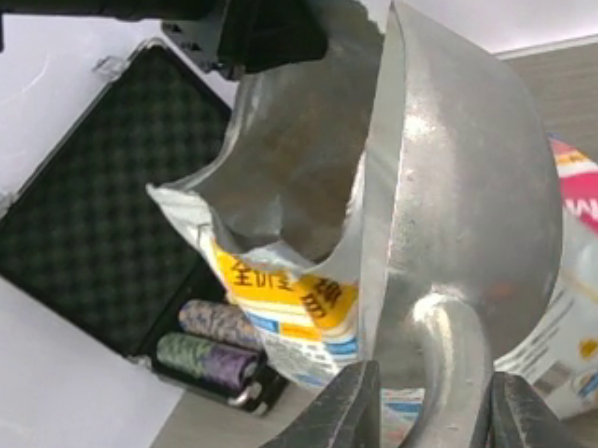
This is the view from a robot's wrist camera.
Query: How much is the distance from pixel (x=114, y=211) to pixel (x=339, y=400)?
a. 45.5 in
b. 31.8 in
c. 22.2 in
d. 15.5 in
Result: b.
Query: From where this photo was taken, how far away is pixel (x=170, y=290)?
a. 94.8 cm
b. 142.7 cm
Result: a.
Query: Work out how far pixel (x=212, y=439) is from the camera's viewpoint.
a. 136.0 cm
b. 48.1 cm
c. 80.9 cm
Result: c.
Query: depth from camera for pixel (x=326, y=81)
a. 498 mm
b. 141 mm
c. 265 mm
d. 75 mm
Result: a.
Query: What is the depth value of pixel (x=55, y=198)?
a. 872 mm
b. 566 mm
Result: a.
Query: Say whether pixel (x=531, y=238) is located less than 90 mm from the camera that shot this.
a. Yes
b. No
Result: b.
